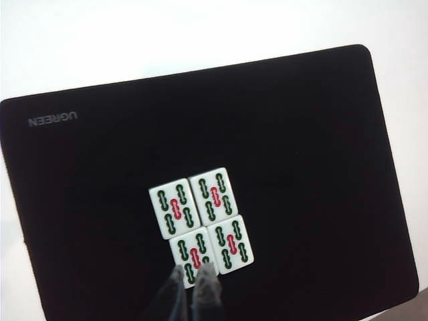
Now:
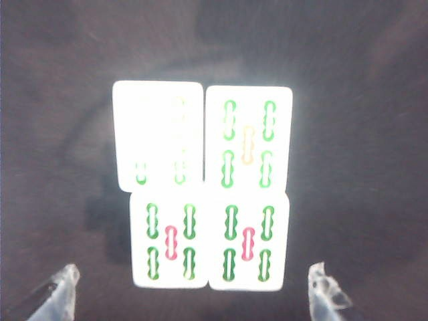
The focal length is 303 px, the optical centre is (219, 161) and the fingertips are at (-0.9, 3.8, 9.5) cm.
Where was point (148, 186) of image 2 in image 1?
[176, 232]
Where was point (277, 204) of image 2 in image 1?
[238, 219]
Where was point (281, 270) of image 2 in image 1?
[251, 251]
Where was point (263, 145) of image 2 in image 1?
[222, 194]
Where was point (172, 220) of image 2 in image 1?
[192, 245]
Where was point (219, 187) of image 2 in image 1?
[209, 221]
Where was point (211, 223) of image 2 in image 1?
[211, 239]
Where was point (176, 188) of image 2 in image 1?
[189, 229]
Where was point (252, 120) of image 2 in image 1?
[213, 185]
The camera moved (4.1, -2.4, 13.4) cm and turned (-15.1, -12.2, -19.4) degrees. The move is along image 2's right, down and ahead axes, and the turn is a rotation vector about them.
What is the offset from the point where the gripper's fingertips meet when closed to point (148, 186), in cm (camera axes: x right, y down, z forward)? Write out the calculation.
In image 1: (176, 232)
Lens distortion: small
Without the rotation = (176, 232) rotated by (15.1, 12.2, 19.4) degrees = (233, 145)
Parallax in x = 233 - 148 = 85 px
Pixels from centre = 233 - 219 = 14 px
Depth = (focal length * move right - pixels from centre * move ahead) / parallax = (303 * 4.1 - 14 * 13.4) / 85 = (1242.3 - 187.6) / 85 = 1054.7 / 85 = 12.4 cm
Right of the camera = (x - centre x) * depth / focal length = (148 - 219) * 12.4 / 303 = -2.9 cm
Down from the camera = (y - centre y) * depth / focal length = (186 - 161) * 12.4 / 303 = 1.0 cm
Offset = (right, down, depth) - fingertips = (-2.9, 1.0, 12.4) - (-0.9, 3.8, 9.5) = (-2.0, -2.8, 2.9) cm
Would the fingertips close on that exact spot? no
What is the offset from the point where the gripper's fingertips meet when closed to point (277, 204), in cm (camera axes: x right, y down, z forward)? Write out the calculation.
In image 1: (238, 219)
Lens distortion: small
Without the rotation = (238, 219) rotated by (15.1, 12.2, 19.4) degrees = (295, 154)
Parallax in y = 154 - 204 = -50 px
Pixels from centre = 154 - 161 = -7 px
Depth = (focal length * move down - pixels from centre * move ahead) / parallax = (303 * (-2.4) - (-7) * 13.4) / (-50) = (-727.2 - (-93.8)) / (-50) = -633.4 / (-50) = 12.7 cm
Right of the camera = (x - centre x) * depth / focal length = (277 - 219) * 12.7 / 303 = 2.4 cm
Down from the camera = (y - centre y) * depth / focal length = (204 - 161) * 12.7 / 303 = 1.8 cm
Offset = (right, down, depth) - fingertips = (2.4, 1.8, 12.7) - (-0.9, 3.8, 9.5) = (3.3, -2.0, 3.2) cm
Would the fingertips close on that exact spot? no
